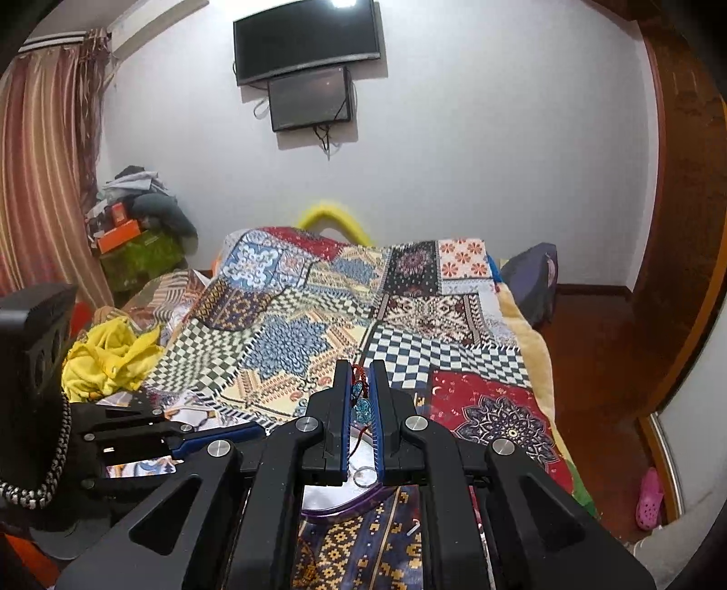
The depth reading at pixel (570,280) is 1.361 meters.
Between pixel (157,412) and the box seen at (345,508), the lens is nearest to pixel (157,412).
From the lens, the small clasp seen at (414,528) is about 0.167 meters away.
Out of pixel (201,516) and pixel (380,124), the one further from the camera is pixel (380,124).
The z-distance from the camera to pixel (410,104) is 1.049 meters.
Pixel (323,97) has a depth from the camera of 1.028 meters.
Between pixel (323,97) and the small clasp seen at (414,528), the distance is 1.414 meters.
